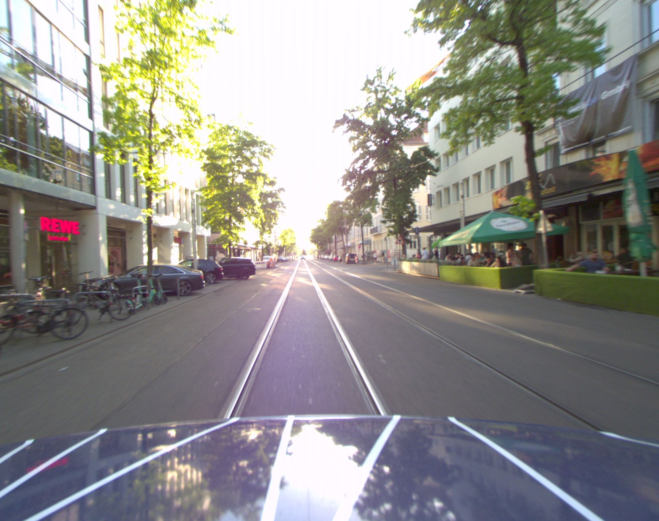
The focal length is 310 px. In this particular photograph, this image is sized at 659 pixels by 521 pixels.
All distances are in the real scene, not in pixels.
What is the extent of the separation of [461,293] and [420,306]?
3.80 m

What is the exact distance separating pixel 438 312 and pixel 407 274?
52.6 ft

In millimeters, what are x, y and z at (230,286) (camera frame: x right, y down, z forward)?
(-6449, 1660, 19425)

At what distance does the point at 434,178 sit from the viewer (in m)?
31.9

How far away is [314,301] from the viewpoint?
11217 millimetres

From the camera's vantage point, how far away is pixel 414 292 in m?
13.3

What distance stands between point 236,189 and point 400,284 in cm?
1500

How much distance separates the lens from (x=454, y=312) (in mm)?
8999

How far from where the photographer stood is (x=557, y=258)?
62.8 feet

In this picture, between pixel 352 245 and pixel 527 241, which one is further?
pixel 352 245

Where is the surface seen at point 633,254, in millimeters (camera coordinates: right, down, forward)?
(8363, -154, 9888)

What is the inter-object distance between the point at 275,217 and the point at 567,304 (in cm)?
3685

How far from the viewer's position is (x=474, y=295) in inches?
492

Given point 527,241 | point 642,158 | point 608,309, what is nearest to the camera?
point 608,309

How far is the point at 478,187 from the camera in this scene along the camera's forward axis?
82.4 feet

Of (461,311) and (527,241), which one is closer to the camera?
(461,311)

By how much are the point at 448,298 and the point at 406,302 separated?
1650mm

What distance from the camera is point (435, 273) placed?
63.2ft

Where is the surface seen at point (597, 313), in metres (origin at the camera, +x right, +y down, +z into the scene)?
(6.78, 1.35, 8.99)

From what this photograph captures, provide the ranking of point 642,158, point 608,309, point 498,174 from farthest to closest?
1. point 498,174
2. point 642,158
3. point 608,309

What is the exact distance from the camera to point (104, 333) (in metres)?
7.32

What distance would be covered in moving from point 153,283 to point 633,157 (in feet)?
54.7
